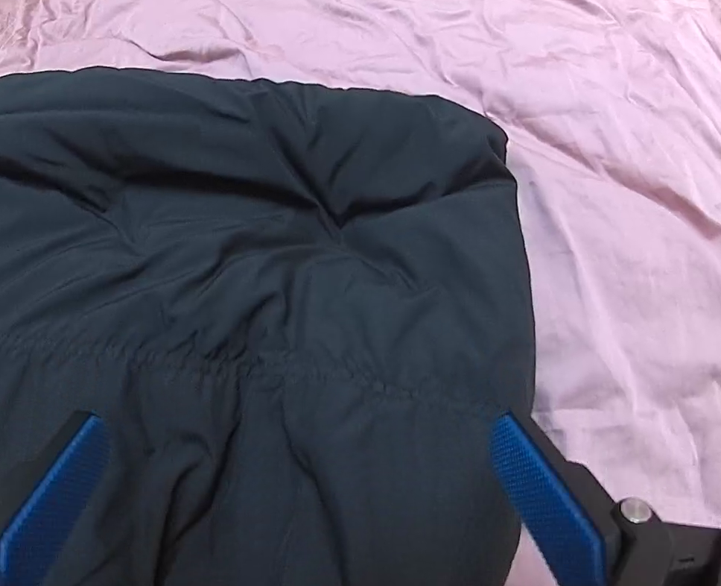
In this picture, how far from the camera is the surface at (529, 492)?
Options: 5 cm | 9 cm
9 cm
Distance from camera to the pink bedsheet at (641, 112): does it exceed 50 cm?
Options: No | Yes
No
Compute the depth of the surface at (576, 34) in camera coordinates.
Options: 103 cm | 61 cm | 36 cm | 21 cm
36 cm
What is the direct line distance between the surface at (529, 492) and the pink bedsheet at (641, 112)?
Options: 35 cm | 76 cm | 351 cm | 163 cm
35 cm
